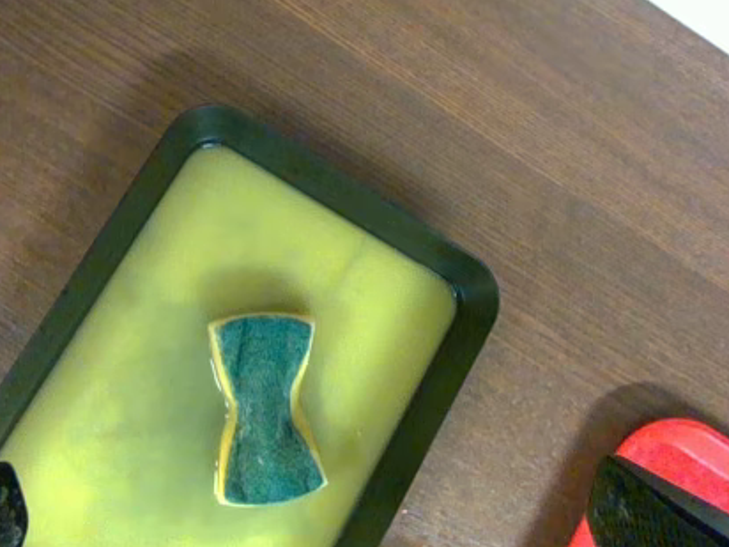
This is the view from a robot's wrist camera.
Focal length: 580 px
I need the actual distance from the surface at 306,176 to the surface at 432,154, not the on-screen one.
About 85 mm
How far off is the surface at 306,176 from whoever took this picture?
About 311 mm
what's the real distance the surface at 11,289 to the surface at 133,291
About 63 mm
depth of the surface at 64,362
About 279 mm
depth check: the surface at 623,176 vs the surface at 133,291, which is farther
The surface at 623,176
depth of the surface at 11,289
About 282 mm
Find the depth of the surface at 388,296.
About 326 mm
